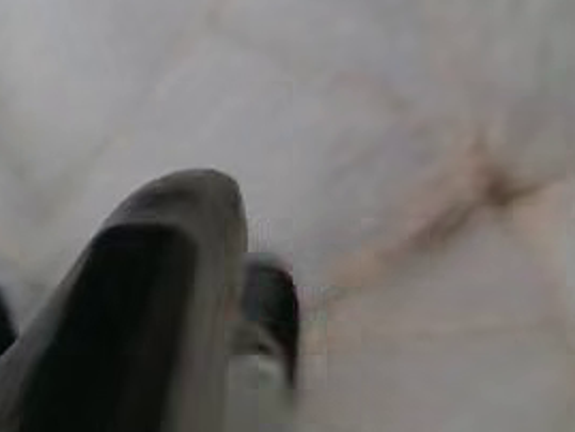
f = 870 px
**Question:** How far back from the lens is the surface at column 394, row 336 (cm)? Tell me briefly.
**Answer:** It's roughly 63.4cm from the lens.

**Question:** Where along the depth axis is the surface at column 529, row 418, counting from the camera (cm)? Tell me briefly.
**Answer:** It's 63.4cm away.

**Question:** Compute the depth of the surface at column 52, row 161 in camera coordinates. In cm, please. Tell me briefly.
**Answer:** Estimated at 64.3cm.

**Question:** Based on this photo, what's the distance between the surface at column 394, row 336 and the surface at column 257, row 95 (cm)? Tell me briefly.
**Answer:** Straight line: 20.3cm.

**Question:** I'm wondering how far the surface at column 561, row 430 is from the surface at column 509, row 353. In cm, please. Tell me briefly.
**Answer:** I'd say 6.6cm.

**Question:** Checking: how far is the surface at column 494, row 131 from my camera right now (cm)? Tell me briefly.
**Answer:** Roughly 62.3cm from the viewpoint.

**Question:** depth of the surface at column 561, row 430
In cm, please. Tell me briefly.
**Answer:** Around 63.0cm.

